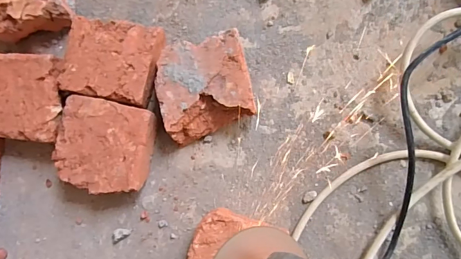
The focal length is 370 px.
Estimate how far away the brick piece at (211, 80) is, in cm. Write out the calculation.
Edges: (179, 42), (203, 138)
Real size: about 11.8 cm
Size in the image = sqrt((203 - 179)^2 + (138 - 42)^2) = 99 px
Depth = focal length * real size / size in the image = 370 * 11.8 / 99 = 44.1 cm
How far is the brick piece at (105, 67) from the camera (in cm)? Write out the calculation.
Edges: (64, 52), (155, 71)
Real size: about 11.5 cm
Size in the image = sqrt((155 - 64)^2 + (71 - 52)^2) = 93 px
Depth = focal length * real size / size in the image = 370 * 11.5 / 93 = 45.8 cm
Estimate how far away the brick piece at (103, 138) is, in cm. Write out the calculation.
Edges: (54, 144), (153, 144)
Real size: about 12.1 cm
Size in the image = 153 - 54 = 99 px
Depth = focal length * real size / size in the image = 370 * 12.1 / 99 = 45.2 cm
